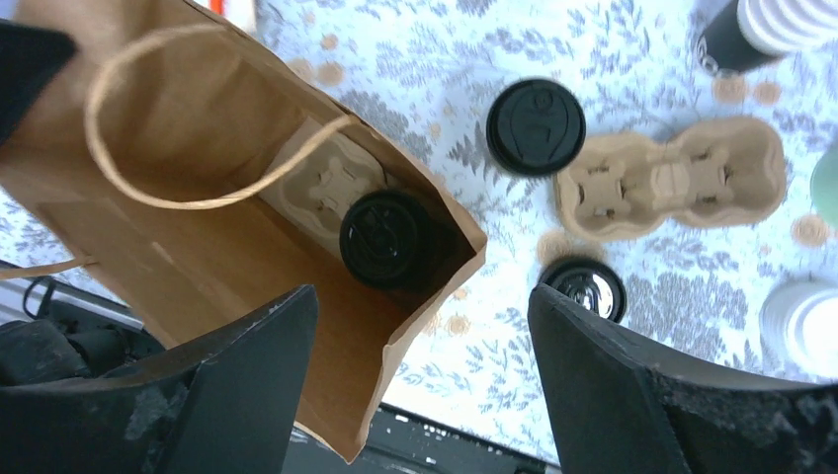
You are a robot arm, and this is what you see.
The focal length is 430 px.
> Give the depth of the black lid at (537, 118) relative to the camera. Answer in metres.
0.370 m.
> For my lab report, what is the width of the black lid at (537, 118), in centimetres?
8.8 cm.
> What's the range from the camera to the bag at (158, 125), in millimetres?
300 mm.
